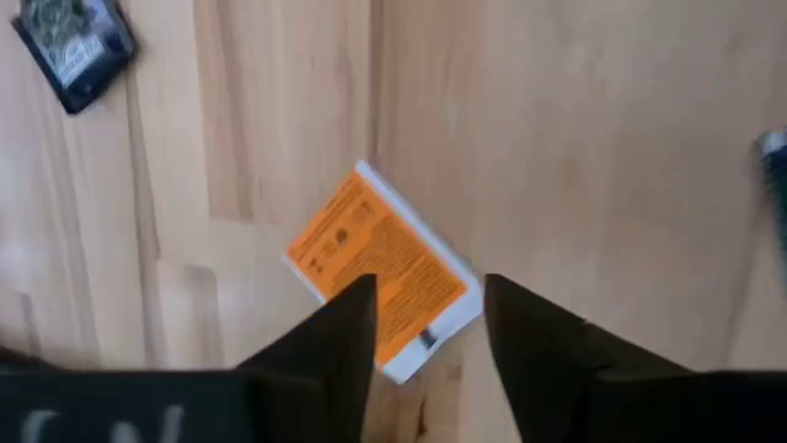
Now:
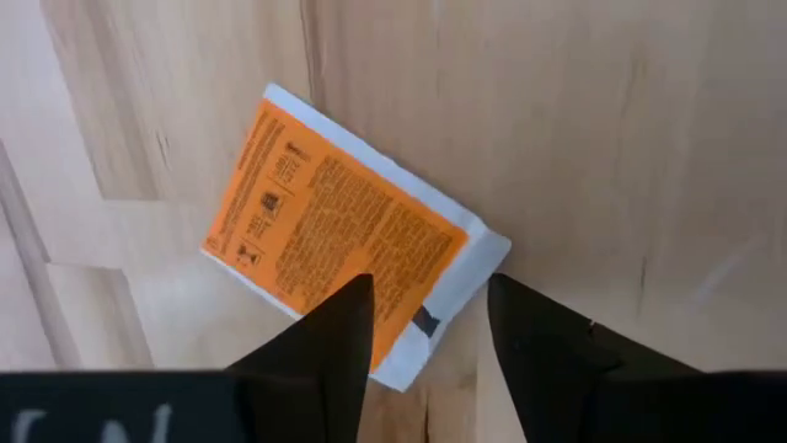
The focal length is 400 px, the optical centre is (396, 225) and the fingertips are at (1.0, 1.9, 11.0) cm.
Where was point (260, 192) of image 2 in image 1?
[336, 227]
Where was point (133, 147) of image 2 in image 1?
[242, 182]
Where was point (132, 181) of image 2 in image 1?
[235, 205]
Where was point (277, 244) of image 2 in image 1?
[339, 264]
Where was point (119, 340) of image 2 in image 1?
[199, 324]
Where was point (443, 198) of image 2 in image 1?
[455, 260]
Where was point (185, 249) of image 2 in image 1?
[268, 255]
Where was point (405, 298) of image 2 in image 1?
[416, 320]
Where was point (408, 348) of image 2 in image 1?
[413, 356]
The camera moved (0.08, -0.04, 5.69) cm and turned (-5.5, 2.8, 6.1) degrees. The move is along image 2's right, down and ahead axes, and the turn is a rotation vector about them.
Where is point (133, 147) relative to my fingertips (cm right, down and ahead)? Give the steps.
In image 1: (242, 182)
Lens distortion: small
With the camera's turn undone = (242, 182) rotated by (5.5, -2.8, -6.1) degrees = (211, 160)
Parallax in x = 211 − 133 = 78 px
Pixels from centre = 211 − 396 = -185 px
Depth = (focal length × move right − pixels from centre × move ahead) ÷ parallax = (400 × 0.08 − (-185) × 5.69) ÷ 78 = (32 − (-1052.65)) ÷ 78 = 1084.65 ÷ 78 = 13.9 cm
Right of the camera = (x − centre x) × depth ÷ focal length = (133 − 396) × 13.9 ÷ 400 = -9.1 cm
Down from the camera = (y − centre y) × depth ÷ focal length = (147 − 225) × 13.9 ÷ 400 = -2.7 cm
Offset = (right, down, depth) − fingertips = (-9.1, -2.7, 13.9) − (1.0, 1.9, 11.0) = (-10.1, -4.6, 2.9) cm
Would the fingertips close on that exact spot? no
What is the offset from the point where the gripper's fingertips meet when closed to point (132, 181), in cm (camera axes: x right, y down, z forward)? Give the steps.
In image 1: (235, 205)
Lens distortion: small
With the camera's turn undone = (235, 205) rotated by (5.5, -2.8, -6.1) degrees = (207, 184)
Parallax in x = 207 − 132 = 75 px
Pixels from centre = 207 − 396 = -189 px
Depth = (focal length × move right − pixels from centre × move ahead) ÷ parallax = (400 × 0.08 − (-189) × 5.69) ÷ 75 = (32 − (-1075.41)) ÷ 75 = 1107.41 ÷ 75 = 14.8 cm
Right of the camera = (x − centre x) × depth ÷ focal length = (132 − 396) × 14.8 ÷ 400 = -9.8 cm
Down from the camera = (y − centre y) × depth ÷ focal length = (181 − 225) × 14.8 ÷ 400 = -1.6 cm
Offset = (right, down, depth) − fingertips = (-9.8, -1.6, 14.8) − (1.0, 1.9, 11.0) = (-10.8, -3.5, 3.8) cm
Would the fingertips close on that exact spot? no
